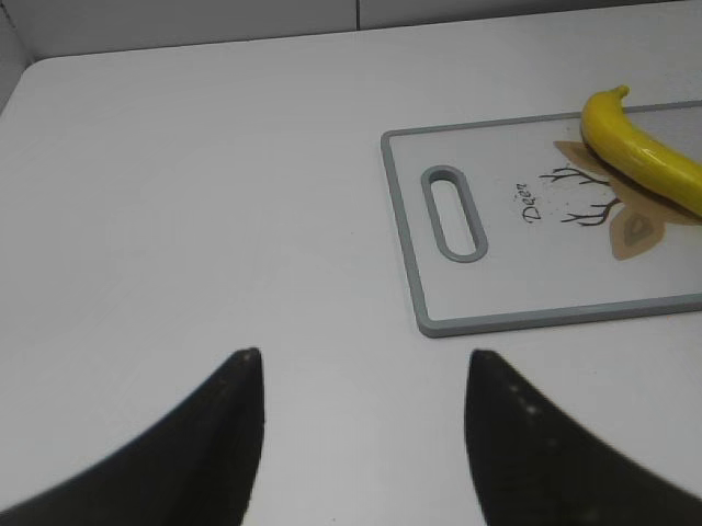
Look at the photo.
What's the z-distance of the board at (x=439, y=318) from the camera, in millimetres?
382mm
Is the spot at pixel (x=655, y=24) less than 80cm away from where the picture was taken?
yes
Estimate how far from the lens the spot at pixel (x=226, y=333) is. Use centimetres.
38.9cm
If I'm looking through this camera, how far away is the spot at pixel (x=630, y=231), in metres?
0.426m
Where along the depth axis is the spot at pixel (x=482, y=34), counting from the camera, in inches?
24.9in
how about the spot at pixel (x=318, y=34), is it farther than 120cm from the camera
no
